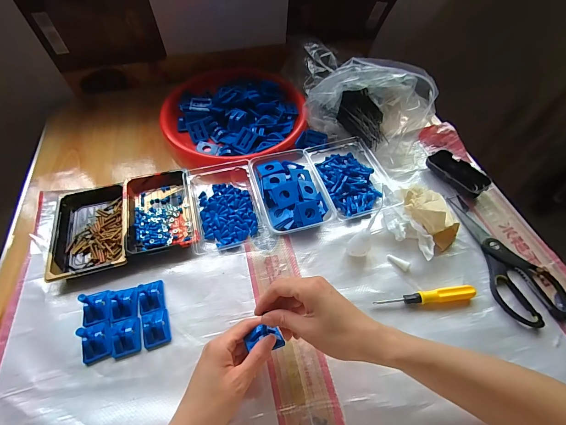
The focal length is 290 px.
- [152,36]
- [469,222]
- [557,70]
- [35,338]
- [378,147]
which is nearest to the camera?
[35,338]

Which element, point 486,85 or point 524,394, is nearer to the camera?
point 524,394

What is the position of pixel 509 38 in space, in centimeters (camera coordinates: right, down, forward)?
(88.7, -68.1, 114.3)

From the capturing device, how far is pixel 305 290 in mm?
306

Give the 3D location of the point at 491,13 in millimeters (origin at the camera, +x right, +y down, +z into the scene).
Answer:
(807, -771, 1131)

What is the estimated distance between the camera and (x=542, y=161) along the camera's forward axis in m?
1.276

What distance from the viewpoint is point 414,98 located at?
0.596m

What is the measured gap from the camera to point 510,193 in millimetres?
1495

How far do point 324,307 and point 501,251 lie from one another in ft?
1.111

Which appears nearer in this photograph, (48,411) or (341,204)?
(48,411)

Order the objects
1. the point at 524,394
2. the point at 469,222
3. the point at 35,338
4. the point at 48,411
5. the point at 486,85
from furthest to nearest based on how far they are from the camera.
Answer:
1. the point at 486,85
2. the point at 469,222
3. the point at 35,338
4. the point at 48,411
5. the point at 524,394

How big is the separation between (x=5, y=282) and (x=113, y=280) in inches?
6.11

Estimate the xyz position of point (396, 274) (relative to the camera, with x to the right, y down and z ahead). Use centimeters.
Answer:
(17.1, 9.4, 44.2)

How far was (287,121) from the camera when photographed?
626 millimetres

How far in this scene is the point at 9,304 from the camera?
40.9 centimetres

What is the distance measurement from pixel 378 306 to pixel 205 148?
17.06 inches

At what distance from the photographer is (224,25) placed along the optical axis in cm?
70.0

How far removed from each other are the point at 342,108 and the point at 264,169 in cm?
22.1

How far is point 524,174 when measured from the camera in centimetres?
138.1

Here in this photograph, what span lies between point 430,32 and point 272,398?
1.564 metres

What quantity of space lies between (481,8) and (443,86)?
331 mm

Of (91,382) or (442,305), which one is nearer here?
(91,382)

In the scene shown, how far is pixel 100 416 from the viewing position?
33.7cm
